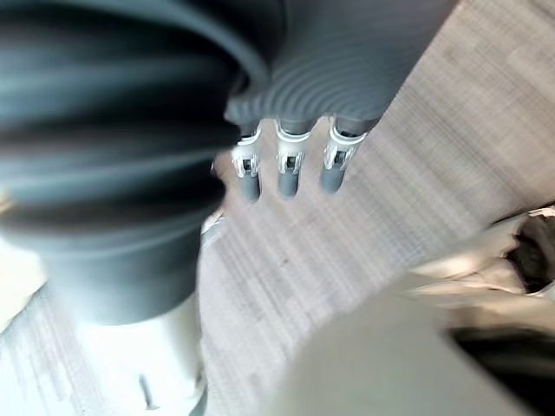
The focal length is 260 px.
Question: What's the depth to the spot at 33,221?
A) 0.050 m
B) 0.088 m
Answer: A

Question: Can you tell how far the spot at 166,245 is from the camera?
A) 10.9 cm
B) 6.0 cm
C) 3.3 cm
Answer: B

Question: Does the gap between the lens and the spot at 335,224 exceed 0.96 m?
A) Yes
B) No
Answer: B

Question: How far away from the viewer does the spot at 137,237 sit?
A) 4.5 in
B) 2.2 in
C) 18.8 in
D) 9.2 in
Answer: B

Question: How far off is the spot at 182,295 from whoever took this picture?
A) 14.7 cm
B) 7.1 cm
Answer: B

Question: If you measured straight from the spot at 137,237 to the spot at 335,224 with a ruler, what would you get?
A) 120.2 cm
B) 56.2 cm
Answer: B

